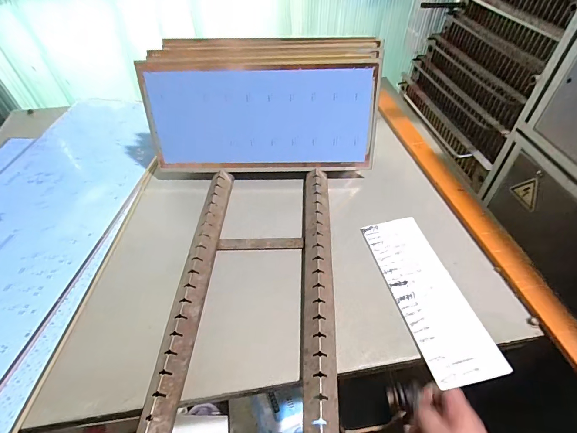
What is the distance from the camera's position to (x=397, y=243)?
0.419m

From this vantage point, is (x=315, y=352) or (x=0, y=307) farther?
(x=0, y=307)

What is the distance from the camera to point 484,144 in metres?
0.667

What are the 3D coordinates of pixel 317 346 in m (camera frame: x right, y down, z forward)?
(0.029, 0.127, 0.314)

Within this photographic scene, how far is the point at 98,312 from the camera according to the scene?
381 mm

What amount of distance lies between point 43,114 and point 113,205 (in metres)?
0.362

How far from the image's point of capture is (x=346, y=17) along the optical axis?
55.79 inches

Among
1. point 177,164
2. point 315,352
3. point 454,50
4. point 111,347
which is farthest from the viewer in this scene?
point 454,50

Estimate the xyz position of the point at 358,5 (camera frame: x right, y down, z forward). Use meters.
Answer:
(0.306, -0.914, 1.405)

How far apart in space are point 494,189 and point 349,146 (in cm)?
24.6

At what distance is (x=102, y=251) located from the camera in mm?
433

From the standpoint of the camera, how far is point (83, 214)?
485 millimetres

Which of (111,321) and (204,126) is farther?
(204,126)

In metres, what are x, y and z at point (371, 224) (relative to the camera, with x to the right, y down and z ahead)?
(0.115, 0.012, 0.442)

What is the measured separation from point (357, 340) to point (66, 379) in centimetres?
30.1

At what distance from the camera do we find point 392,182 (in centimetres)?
49.5

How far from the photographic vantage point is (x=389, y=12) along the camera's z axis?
4.701ft

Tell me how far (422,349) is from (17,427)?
38.9 centimetres

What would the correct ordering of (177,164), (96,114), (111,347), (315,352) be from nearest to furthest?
(315,352) < (111,347) < (177,164) < (96,114)

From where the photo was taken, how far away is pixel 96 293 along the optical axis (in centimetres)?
39.6

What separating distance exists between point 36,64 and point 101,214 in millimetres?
1139

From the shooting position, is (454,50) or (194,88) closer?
(194,88)

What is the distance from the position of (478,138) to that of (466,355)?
52.9cm
